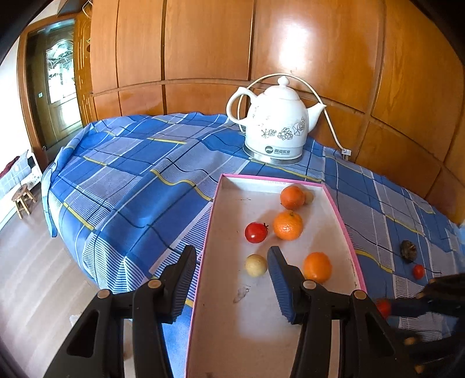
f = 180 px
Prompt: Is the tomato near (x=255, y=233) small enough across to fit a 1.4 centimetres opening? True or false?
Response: false

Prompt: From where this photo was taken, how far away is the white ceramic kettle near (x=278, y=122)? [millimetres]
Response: Estimated at 331 millimetres.

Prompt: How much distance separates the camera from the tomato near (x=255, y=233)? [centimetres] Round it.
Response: 22 centimetres, roughly.

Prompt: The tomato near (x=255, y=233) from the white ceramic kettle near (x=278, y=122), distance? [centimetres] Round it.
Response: About 24 centimetres apart.

